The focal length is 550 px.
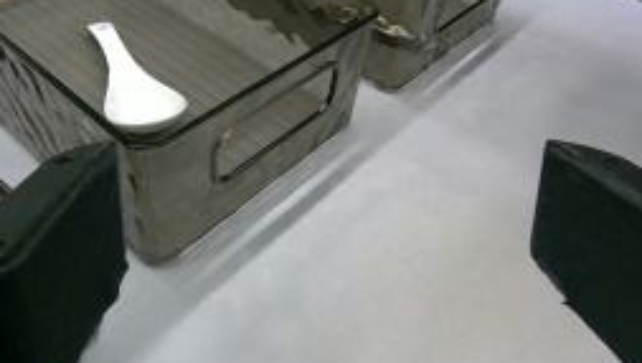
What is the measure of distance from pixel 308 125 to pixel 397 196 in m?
0.06

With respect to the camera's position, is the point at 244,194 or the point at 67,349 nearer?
the point at 67,349

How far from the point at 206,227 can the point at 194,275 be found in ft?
0.07

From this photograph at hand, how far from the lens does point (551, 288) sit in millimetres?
268

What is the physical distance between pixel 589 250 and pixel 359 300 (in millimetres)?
167

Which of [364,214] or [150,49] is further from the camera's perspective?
[150,49]

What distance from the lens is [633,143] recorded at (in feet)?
1.15

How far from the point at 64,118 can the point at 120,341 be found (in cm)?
9.3

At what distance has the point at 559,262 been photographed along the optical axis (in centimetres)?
9.5

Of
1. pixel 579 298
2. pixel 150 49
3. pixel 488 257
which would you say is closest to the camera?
pixel 579 298

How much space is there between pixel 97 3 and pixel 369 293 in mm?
284

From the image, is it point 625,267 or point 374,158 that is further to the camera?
point 374,158

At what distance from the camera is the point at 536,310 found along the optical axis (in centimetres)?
25.8

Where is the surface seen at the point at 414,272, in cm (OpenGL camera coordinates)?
(4.3, -4.2, -26.3)

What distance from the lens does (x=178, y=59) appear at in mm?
346

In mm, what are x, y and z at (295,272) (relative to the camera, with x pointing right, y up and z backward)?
(-12, -41, -253)

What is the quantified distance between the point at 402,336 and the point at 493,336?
1.58 inches

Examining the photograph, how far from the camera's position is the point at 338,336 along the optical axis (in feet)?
0.77

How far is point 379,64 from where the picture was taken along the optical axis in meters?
0.35

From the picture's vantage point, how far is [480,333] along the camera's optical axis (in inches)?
9.68

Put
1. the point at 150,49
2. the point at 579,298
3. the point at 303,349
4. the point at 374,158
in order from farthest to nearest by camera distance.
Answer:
the point at 150,49
the point at 374,158
the point at 303,349
the point at 579,298

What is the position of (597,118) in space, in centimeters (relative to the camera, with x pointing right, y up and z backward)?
(17.8, 4.2, -36.4)

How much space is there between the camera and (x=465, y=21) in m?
0.38
